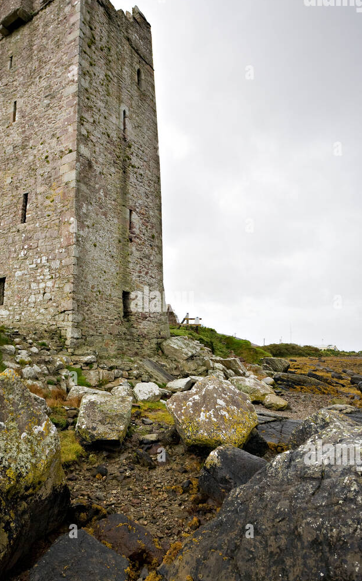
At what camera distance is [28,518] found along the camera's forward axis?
263 centimetres

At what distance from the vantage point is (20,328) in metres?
11.5

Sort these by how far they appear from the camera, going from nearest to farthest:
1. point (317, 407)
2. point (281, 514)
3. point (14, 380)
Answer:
1. point (281, 514)
2. point (14, 380)
3. point (317, 407)

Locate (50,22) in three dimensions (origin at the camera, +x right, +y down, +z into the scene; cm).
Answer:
(-546, -1093, 1475)

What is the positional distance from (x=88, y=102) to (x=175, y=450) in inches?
530

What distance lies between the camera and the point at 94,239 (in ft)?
41.0

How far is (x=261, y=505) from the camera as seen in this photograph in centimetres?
233

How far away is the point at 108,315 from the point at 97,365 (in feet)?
8.24

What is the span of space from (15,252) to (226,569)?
13.0 metres

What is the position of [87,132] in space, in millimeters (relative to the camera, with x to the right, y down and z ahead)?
(-3645, -5911, 13193)

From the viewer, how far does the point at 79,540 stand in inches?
105

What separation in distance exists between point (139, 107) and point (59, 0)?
481 centimetres

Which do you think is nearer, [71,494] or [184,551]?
[184,551]

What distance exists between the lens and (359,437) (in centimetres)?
259

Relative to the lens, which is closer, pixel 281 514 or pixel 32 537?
pixel 281 514

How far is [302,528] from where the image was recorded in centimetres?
200

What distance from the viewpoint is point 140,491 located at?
3.95 m

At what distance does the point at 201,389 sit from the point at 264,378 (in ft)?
33.4

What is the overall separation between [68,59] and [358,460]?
53.4 ft

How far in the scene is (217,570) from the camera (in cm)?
210

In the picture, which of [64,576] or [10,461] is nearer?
[64,576]

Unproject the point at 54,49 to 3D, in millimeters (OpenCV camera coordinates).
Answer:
(-5194, -9578, 14284)

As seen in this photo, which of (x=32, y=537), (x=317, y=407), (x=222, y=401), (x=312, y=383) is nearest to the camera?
(x=32, y=537)
